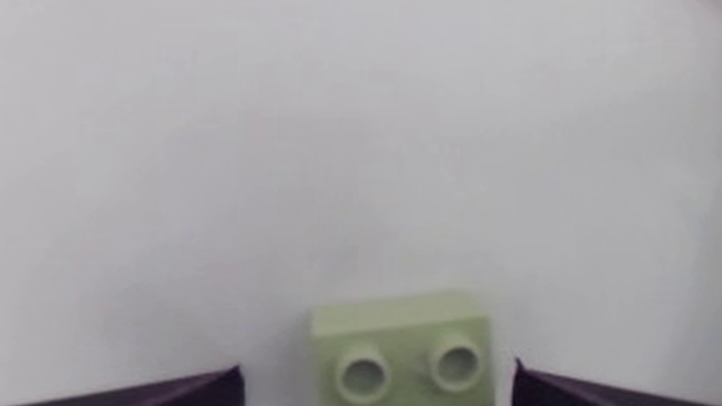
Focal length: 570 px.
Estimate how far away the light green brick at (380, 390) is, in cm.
9.7
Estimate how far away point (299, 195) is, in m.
0.111
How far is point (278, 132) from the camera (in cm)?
10.9
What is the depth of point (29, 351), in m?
0.108
